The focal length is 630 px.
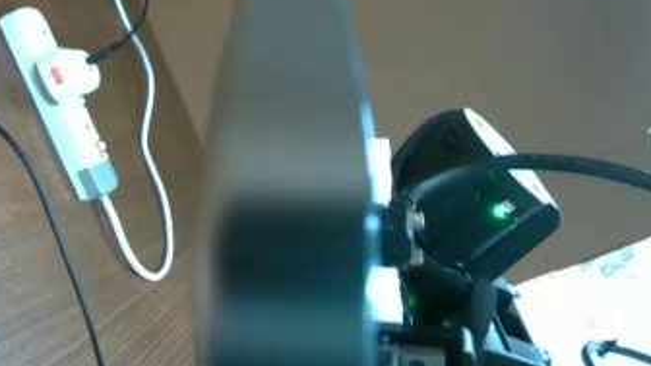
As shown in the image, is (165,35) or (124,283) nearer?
(124,283)

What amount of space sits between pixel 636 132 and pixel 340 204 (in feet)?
3.348

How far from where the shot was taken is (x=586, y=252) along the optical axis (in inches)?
39.10

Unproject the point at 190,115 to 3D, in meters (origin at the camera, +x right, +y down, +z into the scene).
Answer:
(-0.226, -0.114, 1.038)

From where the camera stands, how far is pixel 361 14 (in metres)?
0.977

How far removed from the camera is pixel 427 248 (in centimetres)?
28.6

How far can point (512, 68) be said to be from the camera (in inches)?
37.91

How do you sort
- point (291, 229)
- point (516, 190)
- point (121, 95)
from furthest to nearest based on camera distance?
point (121, 95), point (516, 190), point (291, 229)

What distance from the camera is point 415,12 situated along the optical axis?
3.173 ft

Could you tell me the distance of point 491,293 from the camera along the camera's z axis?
1.003 feet

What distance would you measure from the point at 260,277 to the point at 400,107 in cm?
95.3

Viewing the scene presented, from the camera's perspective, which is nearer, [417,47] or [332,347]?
[332,347]

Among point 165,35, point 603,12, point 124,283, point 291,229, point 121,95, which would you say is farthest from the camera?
point 165,35

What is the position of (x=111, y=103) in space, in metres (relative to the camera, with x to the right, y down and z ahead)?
(-0.270, -0.100, 0.771)

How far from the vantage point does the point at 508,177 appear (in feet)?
0.879

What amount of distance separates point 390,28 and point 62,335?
2.191 feet

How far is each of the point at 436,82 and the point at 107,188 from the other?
548 millimetres

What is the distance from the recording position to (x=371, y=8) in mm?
974

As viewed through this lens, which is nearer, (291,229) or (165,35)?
(291,229)

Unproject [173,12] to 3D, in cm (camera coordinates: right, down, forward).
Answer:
(-25.5, -28.5, 101.9)

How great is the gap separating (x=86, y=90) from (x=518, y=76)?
643 mm

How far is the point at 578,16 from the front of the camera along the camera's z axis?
0.941 m

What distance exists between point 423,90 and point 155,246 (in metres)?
0.481
